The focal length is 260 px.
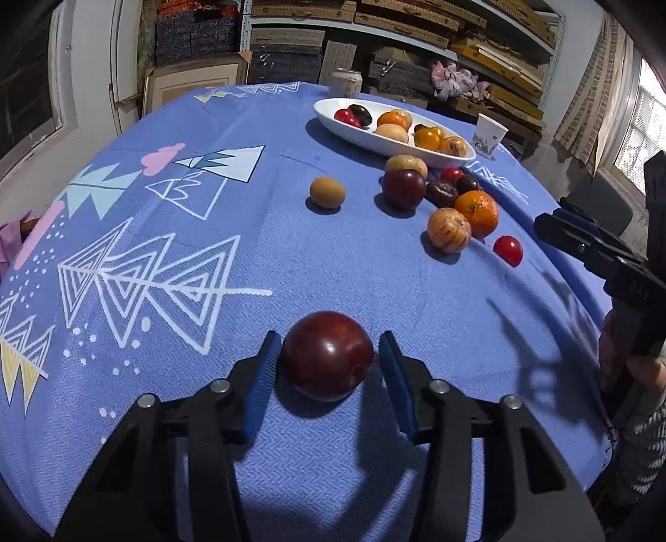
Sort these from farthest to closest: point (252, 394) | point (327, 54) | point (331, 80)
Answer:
point (327, 54) > point (331, 80) > point (252, 394)

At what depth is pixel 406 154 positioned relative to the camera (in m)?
0.258

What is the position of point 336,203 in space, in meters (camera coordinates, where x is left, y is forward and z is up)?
(-0.006, 0.199, 0.057)

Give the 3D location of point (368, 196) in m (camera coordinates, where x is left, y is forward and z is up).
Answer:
(-0.036, 0.228, 0.072)

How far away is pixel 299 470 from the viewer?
8.7 centimetres

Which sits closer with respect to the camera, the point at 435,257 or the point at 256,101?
the point at 435,257

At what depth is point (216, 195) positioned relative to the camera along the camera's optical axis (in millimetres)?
200

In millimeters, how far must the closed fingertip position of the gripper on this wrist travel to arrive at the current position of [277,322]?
29

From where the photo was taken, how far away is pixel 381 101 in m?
0.543

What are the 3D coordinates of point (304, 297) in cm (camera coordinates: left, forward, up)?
(1.4, 14.8, -1.3)

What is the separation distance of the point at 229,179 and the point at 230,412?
0.698 feet

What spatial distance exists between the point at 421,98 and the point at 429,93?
64mm

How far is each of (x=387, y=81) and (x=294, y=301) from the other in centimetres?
147.5

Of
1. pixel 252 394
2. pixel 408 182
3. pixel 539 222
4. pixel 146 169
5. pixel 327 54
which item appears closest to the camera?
pixel 252 394

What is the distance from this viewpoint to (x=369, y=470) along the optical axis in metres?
0.089

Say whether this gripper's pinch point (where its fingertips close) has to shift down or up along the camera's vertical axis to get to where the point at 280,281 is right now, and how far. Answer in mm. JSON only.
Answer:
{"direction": "up", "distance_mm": 31}

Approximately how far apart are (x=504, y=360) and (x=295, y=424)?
5.40 inches

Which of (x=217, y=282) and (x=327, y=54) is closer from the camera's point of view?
(x=217, y=282)

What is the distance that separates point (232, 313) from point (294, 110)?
0.417 m

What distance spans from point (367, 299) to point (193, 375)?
0.352 feet

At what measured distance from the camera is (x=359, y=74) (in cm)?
39.2

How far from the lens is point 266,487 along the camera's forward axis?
0.078m

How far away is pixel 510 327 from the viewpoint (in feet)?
0.504

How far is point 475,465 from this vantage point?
9.0 cm

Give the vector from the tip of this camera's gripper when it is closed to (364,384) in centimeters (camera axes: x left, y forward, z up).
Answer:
(-1.8, -1.2, -2.0)

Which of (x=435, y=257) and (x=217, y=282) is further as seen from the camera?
(x=435, y=257)

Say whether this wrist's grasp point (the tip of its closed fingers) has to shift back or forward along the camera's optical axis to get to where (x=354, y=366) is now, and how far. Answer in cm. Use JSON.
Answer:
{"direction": "back", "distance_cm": 3.5}
